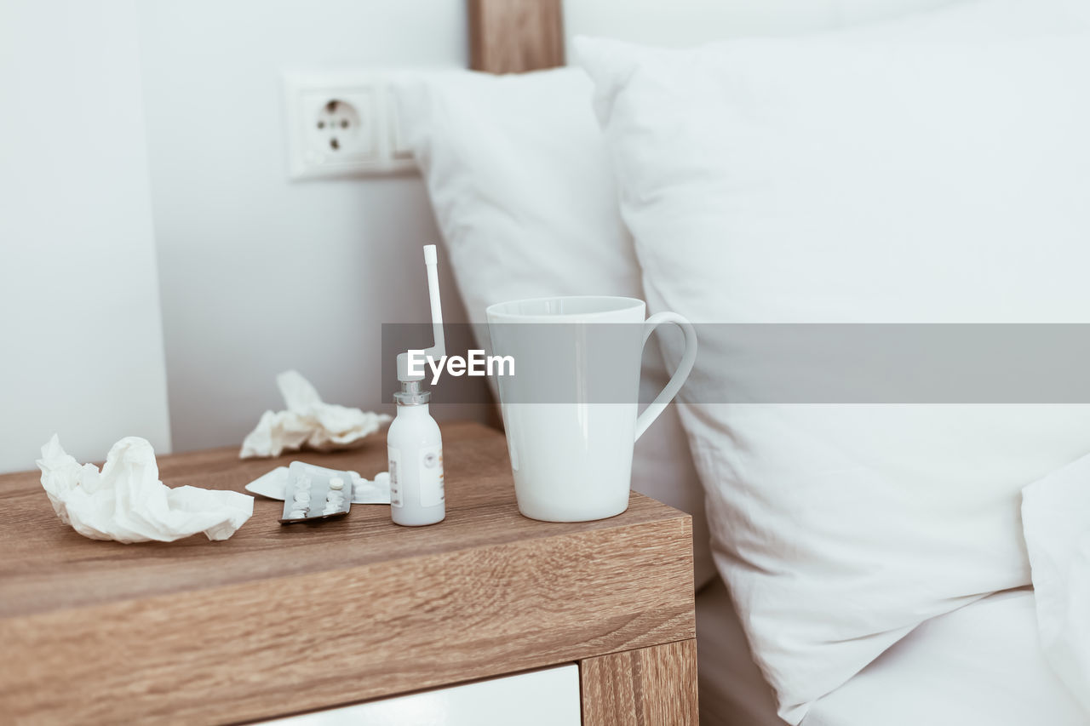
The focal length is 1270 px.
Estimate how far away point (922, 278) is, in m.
0.803
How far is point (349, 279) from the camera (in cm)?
114.5
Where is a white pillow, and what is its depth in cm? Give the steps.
Position in the image: (540, 225)
Edge pixels: (456, 73), (714, 574)
Apparent span = sqrt((714 - 456)**2 + (574 - 73)**2) = 564 px
Real span ~ 43.6 cm
Depth = focal length * real span / apparent span = 1270 * 43.6 / 564 = 98.2 cm
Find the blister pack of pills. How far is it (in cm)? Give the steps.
Position in the image: (315, 494)
Edge pixels: (283, 500), (351, 488)
Apparent span = sqrt((351 - 283)**2 + (500 - 488)**2) = 69 px
Real span ~ 4.2 cm
Depth = focal length * real span / apparent span = 1270 * 4.2 / 69 = 77.3 cm
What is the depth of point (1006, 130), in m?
0.839
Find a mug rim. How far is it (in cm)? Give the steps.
Position in the image: (564, 315)
Edge pixels: (484, 310), (645, 303)
Apparent span = sqrt((645 - 484)**2 + (310 - 303)**2) = 161 px
Real span ~ 9.5 cm
Depth = focal length * real span / apparent span = 1270 * 9.5 / 161 = 74.9 cm
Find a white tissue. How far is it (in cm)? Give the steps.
Position in the image: (134, 497)
Edge pixels: (43, 477), (243, 521)
Apparent span = sqrt((243 - 43)**2 + (521 - 477)**2) = 205 px
Real span ~ 11.8 cm
Depth = focal length * real span / apparent span = 1270 * 11.8 / 205 = 73.1 cm
